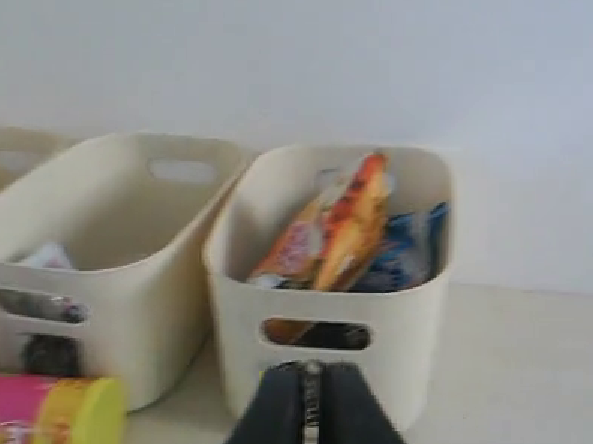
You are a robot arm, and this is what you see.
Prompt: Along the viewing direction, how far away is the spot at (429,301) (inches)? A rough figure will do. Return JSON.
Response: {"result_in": 20}

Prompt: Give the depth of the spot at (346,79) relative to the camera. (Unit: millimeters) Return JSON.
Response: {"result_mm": 664}

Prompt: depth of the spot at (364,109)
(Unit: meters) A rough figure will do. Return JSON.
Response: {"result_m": 0.67}

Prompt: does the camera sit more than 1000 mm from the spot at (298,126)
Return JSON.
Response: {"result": false}

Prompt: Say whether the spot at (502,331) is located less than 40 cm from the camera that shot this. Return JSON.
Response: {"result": false}

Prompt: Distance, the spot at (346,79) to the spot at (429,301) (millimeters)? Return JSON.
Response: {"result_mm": 251}

